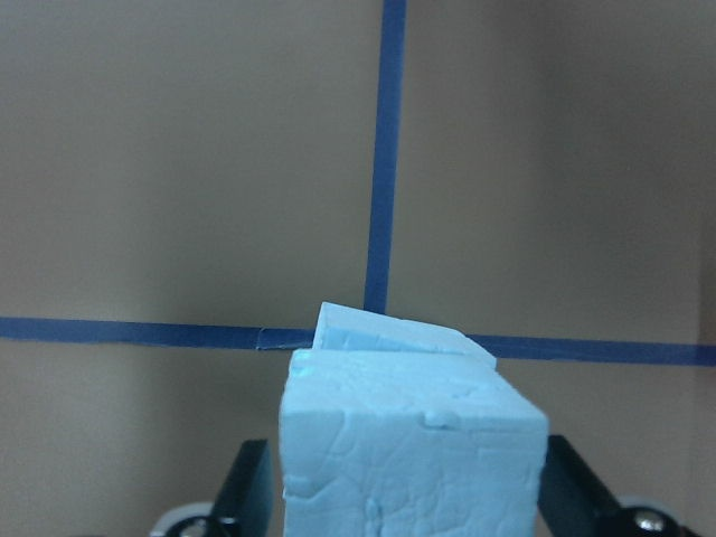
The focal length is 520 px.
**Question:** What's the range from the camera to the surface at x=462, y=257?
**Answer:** 0.232 m

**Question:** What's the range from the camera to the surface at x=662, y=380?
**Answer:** 0.239 m

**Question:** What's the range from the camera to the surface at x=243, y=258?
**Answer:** 0.227 m

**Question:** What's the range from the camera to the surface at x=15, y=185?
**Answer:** 0.220 m

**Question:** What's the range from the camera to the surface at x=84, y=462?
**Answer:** 0.225 m

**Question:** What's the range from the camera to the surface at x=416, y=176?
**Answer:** 0.230 m

